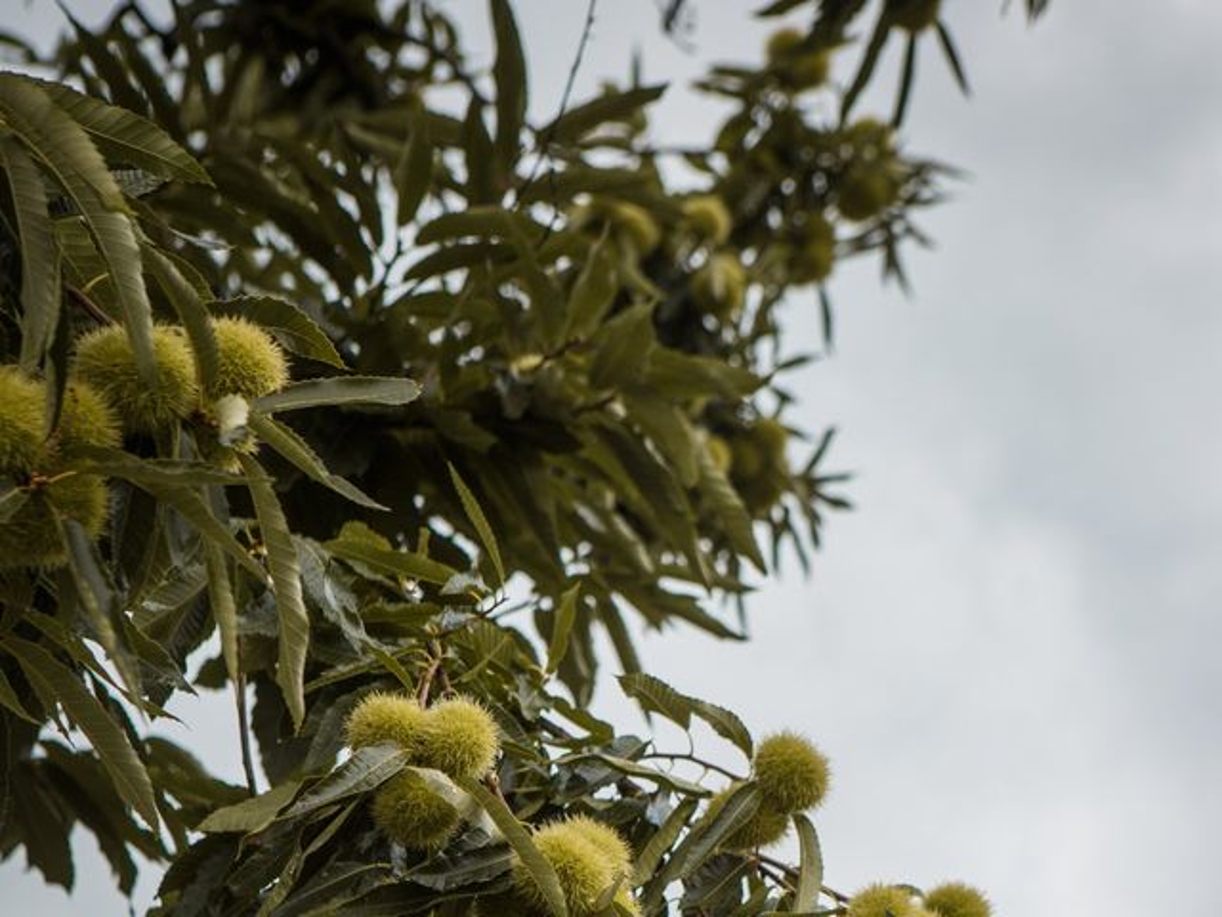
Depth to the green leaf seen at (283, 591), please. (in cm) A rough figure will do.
105

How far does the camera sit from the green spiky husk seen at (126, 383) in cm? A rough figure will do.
103

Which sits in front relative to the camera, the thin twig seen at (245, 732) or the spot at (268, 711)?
thin twig seen at (245, 732)

